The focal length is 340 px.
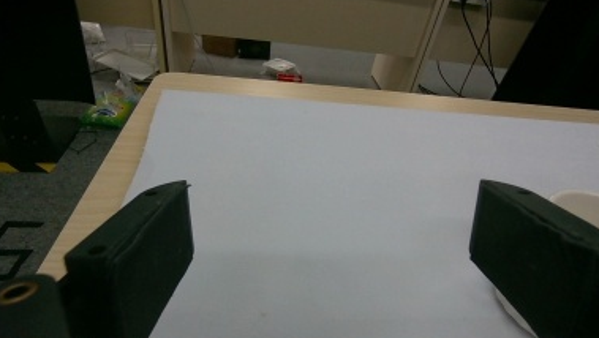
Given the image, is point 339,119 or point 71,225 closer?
point 71,225

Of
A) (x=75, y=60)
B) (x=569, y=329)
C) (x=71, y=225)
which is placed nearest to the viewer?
(x=569, y=329)

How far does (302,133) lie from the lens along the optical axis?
1.096ft

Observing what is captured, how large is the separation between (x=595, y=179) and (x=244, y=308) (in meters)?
0.367

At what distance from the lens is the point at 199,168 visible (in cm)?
27.6

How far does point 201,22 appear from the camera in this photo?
1.482 metres

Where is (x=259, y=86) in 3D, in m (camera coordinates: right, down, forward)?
(-0.049, -0.103, 0.427)

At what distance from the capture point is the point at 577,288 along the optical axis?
65 millimetres

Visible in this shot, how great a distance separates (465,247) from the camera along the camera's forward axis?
0.243 m

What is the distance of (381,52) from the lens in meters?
1.618

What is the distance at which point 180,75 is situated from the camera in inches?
17.19

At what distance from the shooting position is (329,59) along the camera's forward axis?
2439 mm

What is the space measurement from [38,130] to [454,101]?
4.610ft

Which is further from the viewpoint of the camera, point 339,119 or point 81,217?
point 339,119

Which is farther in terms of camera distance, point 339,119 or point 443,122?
point 443,122

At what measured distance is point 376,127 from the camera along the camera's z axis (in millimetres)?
361

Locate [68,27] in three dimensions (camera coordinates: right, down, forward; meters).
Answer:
(-0.716, -0.439, 1.073)

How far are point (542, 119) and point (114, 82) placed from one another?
73.07 inches

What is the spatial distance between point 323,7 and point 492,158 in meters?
1.322

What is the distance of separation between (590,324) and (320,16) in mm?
1588

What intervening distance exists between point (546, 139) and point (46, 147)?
1.508 meters

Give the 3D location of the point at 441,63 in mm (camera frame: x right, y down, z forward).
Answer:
(921, -680, 2204)

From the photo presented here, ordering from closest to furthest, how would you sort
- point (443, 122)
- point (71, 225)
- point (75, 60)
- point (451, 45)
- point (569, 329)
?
point (569, 329) → point (71, 225) → point (443, 122) → point (75, 60) → point (451, 45)
